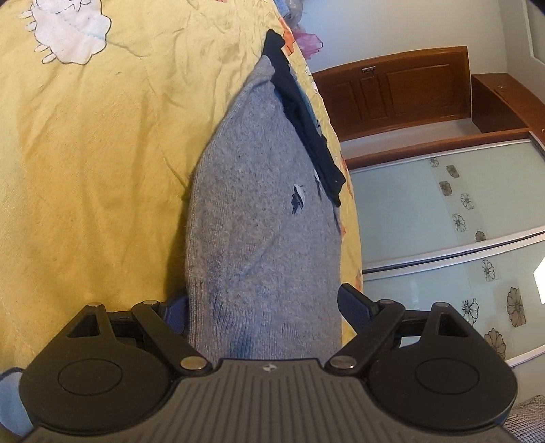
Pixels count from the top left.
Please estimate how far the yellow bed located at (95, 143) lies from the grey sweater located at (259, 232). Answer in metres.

0.160 m

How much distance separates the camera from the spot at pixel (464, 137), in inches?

52.0 in

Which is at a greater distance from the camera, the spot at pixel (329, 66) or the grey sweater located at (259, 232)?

the spot at pixel (329, 66)

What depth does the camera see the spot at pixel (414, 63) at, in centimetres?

180.7 cm

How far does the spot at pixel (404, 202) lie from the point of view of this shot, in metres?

1.374 m

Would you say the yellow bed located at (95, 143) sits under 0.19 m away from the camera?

yes

